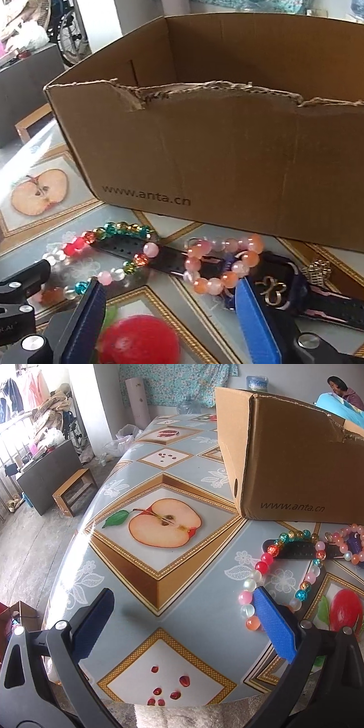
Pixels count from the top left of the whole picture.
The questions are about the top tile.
| the dark watch @ <277, 286>/the spot at <264, 319> closer to camera | The spot at <264, 319>. |
| Euclidean the black watch strap @ <167, 257>–the dark watch @ <277, 286> | 8.0 cm. |
| point-to-point distance the open cardboard box @ <292, 175>–the spot at <198, 157> | 5.9 cm. |
| the black watch strap @ <167, 257> minus the open cardboard box @ <292, 175> depth | 3.8 cm. |
| the spot at <159, 205>/the spot at <272, 154> farther from lens | The spot at <159, 205>. |
| viewer distance to the spot at <307, 179> | 16.7 cm. |
| the spot at <159, 205>–the spot at <255, 24> distance | 23.5 cm. |
